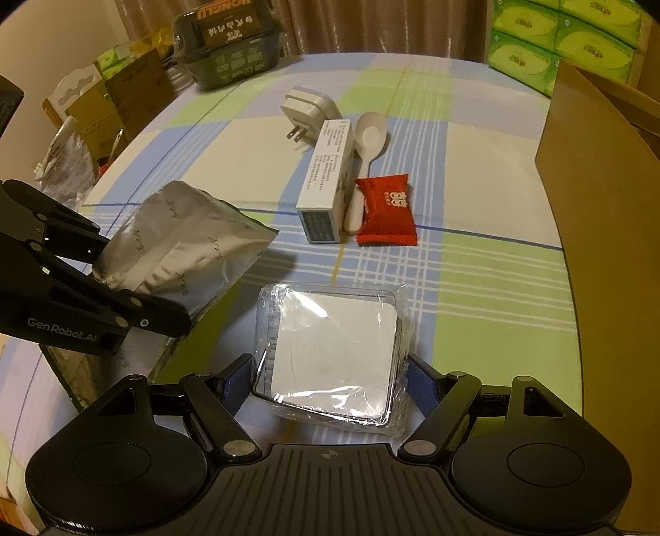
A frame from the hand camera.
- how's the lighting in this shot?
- fairly dim and warm, with some glare on shiny plastic
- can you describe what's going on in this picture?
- a robot gripper is positioned around a clear plastic package on a plaid tablecloth, with another robot arm by a silver pouch and various small items and boxes around the table.
- Which is the more faraway one, point <434, 436> or the red sachet seen at <386, 208>? Answer in a sentence.
- The red sachet seen at <386, 208> is farther.
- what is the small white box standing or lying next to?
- it's next to a white spoon and a red packet, with a plug adapter just behind it.
